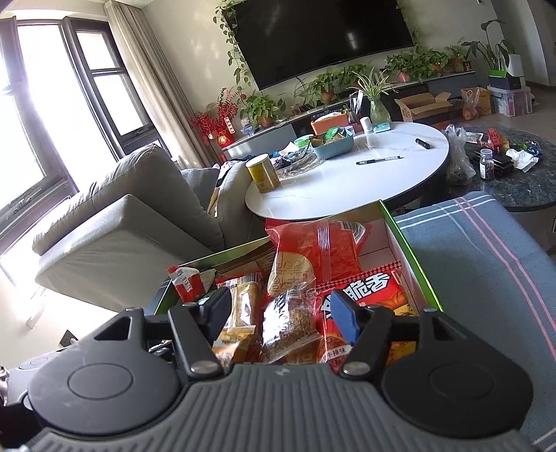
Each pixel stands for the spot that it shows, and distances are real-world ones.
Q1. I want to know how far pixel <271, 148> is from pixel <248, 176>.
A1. Approx. 133.0 cm.

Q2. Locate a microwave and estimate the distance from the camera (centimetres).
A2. Can't see any microwave.

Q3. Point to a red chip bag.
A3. <368, 296>

